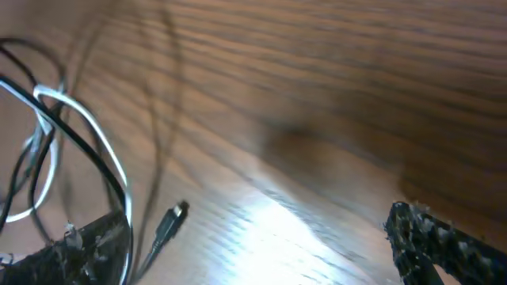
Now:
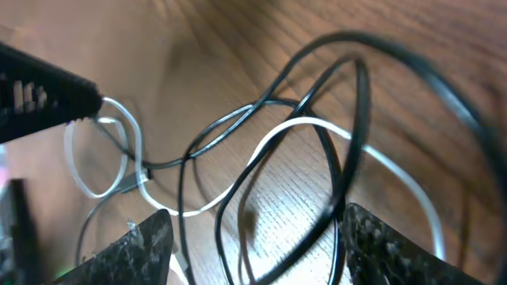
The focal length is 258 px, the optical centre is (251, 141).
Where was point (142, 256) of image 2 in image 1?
on the gripper
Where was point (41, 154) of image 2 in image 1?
out of view
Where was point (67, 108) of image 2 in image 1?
moved
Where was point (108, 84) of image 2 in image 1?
out of view
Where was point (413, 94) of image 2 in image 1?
[119, 63]
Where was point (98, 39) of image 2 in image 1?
out of view
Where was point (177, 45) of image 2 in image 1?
out of view
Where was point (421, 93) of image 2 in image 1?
[122, 60]
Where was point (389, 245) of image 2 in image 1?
on the gripper
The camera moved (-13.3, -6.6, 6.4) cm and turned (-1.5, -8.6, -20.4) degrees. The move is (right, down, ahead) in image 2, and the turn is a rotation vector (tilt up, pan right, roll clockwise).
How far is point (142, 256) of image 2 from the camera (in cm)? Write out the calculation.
In image 1: it moves with the camera, so can't triangulate
Depth ≈ 7.3 cm
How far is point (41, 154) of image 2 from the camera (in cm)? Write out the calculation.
In image 1: out of view, so can't triangulate
Depth ≈ 42.9 cm
